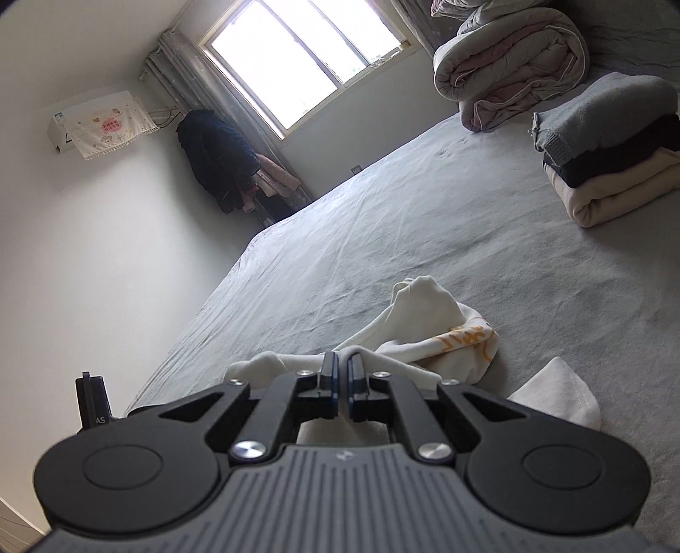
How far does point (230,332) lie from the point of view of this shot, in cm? 86.0
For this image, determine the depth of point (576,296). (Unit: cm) 23.8
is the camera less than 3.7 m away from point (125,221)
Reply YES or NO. YES
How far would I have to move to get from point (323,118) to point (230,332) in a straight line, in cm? 209.2
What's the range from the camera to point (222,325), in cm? 99.0
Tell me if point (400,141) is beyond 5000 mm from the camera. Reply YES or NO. NO
